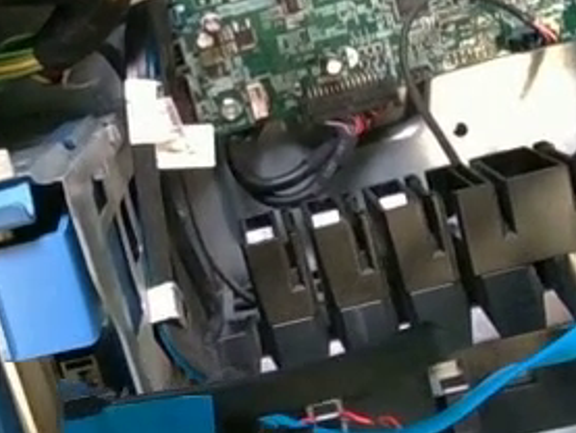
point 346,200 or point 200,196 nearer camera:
point 346,200
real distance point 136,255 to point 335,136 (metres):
0.10
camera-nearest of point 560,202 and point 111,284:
point 111,284
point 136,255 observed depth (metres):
0.24
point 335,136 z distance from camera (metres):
0.31
